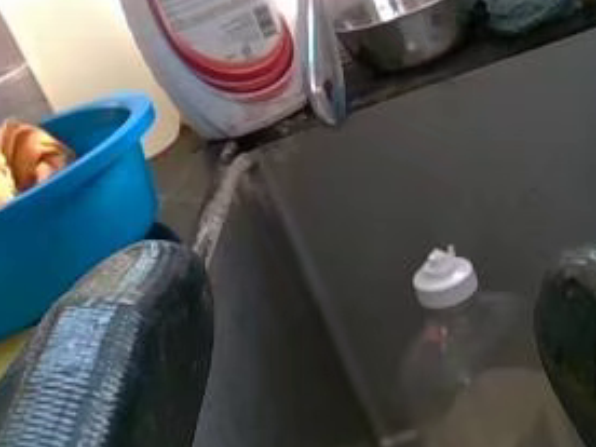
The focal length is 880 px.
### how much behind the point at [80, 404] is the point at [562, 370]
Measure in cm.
3.4

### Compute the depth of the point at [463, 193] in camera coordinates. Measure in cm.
48.3

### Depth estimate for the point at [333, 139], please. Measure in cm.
47.5

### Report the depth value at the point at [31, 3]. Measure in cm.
48.5

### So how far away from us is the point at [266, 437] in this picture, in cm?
36.6

